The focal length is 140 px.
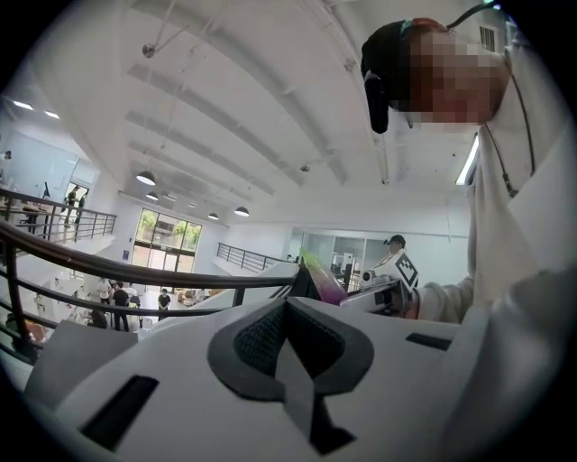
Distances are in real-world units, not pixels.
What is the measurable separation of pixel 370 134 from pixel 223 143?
3.564 m

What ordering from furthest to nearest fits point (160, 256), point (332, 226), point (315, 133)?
1. point (160, 256)
2. point (332, 226)
3. point (315, 133)

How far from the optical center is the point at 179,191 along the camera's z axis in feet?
17.338

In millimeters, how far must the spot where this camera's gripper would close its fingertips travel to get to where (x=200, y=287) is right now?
806

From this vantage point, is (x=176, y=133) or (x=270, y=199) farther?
(x=270, y=199)

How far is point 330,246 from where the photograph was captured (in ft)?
17.594

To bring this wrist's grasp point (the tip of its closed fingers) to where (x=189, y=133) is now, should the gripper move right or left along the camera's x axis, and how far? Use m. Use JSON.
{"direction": "left", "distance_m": 2.661}

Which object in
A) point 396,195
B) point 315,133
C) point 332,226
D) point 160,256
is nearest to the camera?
point 315,133

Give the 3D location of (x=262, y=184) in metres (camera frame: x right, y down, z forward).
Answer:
(-0.916, -1.792, 5.079)

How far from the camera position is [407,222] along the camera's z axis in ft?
8.924

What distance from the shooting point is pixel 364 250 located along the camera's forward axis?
456.0 centimetres

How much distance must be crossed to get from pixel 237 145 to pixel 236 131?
593 mm

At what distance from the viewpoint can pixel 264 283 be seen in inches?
41.14

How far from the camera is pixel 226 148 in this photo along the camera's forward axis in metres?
3.386

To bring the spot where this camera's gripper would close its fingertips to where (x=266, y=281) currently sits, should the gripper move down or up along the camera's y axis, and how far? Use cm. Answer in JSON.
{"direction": "down", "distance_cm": 36.3}

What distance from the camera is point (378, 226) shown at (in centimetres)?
318.6

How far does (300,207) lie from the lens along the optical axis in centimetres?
491.0

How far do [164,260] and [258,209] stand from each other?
5566 millimetres

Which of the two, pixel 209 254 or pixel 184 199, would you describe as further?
pixel 209 254

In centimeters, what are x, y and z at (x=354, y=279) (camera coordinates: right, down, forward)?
(251.2, 178.7, 456.9)

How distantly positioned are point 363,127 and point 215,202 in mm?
6973

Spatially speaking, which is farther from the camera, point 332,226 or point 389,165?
point 332,226

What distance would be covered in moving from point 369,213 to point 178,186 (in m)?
7.637

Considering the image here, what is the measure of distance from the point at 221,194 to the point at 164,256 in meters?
4.409

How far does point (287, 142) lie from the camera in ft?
9.573

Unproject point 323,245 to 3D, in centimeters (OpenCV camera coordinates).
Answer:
(152.7, 62.8, 554.8)

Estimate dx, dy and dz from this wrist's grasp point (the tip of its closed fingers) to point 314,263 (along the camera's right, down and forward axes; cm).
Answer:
(3.7, -0.1, 10.4)
